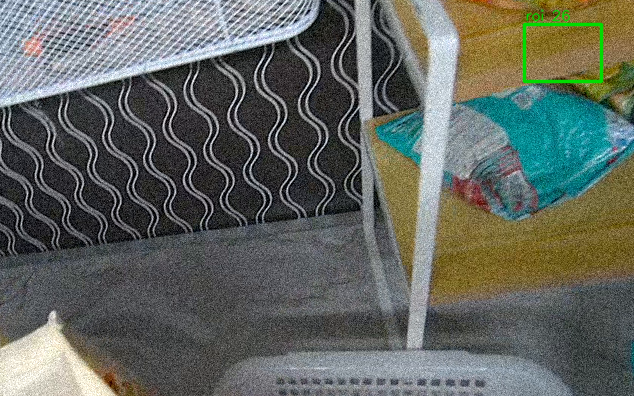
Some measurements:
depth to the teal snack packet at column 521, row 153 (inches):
17
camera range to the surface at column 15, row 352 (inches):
10
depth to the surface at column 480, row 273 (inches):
15
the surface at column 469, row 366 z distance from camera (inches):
16
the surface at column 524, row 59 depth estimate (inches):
10
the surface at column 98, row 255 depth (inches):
27
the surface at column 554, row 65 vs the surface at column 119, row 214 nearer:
surface at column 554, row 65
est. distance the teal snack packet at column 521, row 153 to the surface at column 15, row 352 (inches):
15
